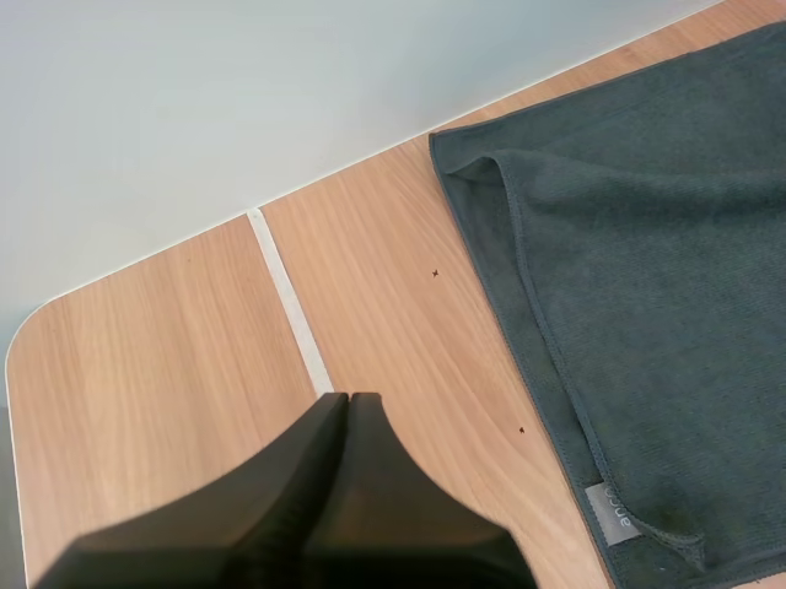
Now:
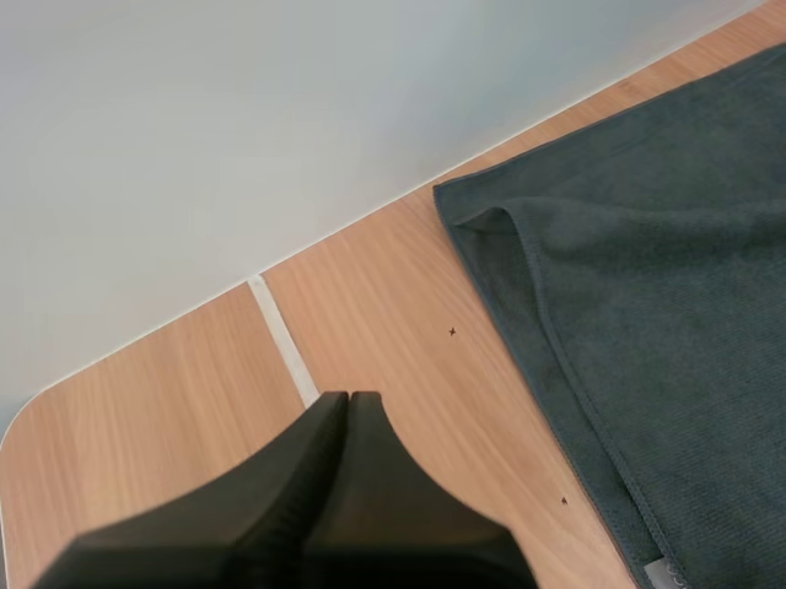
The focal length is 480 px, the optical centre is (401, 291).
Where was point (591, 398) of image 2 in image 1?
[556, 340]
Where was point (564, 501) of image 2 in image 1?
[521, 430]
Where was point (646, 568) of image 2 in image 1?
[587, 490]
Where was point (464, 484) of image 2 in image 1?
[433, 409]
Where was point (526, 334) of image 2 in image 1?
[503, 279]
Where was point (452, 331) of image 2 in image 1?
[435, 273]
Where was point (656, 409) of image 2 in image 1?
[614, 354]
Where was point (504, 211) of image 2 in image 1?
[492, 161]
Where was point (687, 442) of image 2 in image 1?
[638, 385]
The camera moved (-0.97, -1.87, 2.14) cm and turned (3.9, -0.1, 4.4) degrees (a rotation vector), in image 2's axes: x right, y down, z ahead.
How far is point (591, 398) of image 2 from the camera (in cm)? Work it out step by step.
Same point in image 1: (556, 340)
Lens distortion: small
Corrected for the turn = (556, 340) rotated by (-3.9, 0.1, -4.4) degrees = (563, 361)
Parallax in y = 361 - 398 = -37 px
Pixels from centre = 361 - 291 = 70 px
Depth = (focal length * move down - pixels from centre * move ahead) / parallax = (480 * (-1.87) - 70 * 2.14) / (-37) = (-897.6 - 149.8) / (-37) = -1047.4 / (-37) = 28.3 cm
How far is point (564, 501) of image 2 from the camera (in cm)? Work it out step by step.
Same point in image 1: (521, 430)
Lens distortion: small
Corrected for the turn = (521, 430) rotated by (-3.9, 0.1, -4.4) degrees = (536, 456)
Parallax in y = 456 - 501 = -45 px
Pixels from centre = 456 - 291 = 165 px
Depth = (focal length * move down - pixels from centre * move ahead) / parallax = (480 * (-1.87) - 165 * 2.14) / (-45) = (-897.6 - 353.1) / (-45) = -1250.7 / (-45) = 27.8 cm
